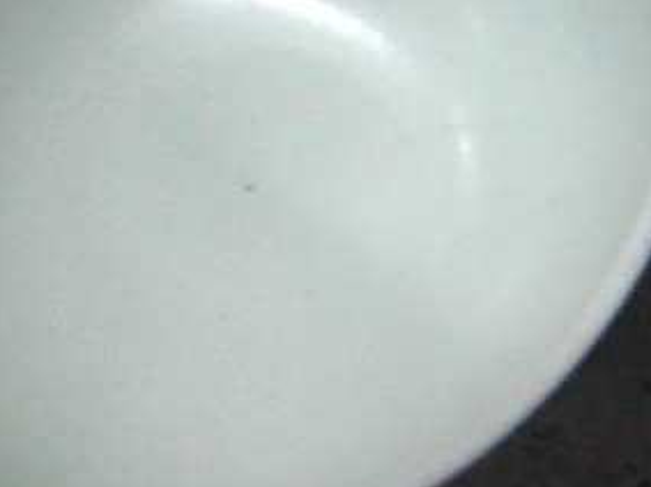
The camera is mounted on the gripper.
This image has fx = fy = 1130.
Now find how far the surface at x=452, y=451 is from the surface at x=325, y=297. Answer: 0.070 metres
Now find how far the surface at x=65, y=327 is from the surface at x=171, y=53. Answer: 0.050 metres
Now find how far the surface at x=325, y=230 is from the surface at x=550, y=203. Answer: 0.041 metres
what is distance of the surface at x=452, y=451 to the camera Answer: 0.111 metres
